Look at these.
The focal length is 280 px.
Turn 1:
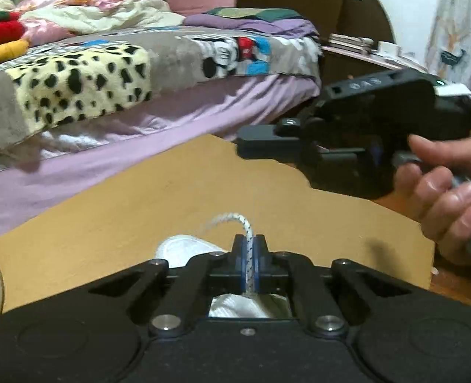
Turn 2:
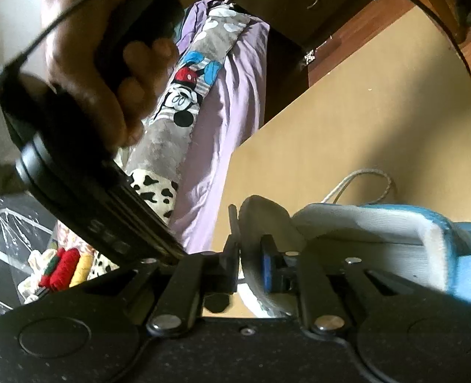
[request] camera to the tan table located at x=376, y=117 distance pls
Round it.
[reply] 28 centimetres
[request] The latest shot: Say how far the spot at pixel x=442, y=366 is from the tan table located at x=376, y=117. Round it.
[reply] 30 centimetres
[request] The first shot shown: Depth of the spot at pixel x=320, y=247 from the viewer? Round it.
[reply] 34 centimetres
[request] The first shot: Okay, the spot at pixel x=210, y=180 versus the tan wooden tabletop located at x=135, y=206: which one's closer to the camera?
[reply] the tan wooden tabletop located at x=135, y=206
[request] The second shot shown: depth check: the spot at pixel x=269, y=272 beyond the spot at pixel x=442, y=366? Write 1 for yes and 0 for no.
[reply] 1
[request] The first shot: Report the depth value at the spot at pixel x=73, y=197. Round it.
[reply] 38 centimetres
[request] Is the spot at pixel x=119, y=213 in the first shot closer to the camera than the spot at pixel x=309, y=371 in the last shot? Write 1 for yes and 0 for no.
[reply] 0
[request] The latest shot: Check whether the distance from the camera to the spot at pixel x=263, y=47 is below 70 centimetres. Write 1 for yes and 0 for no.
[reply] 0
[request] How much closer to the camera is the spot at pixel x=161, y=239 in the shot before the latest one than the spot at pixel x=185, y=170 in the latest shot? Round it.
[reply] 36 centimetres
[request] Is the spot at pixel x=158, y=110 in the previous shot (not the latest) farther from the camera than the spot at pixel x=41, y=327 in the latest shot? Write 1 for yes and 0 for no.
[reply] 1
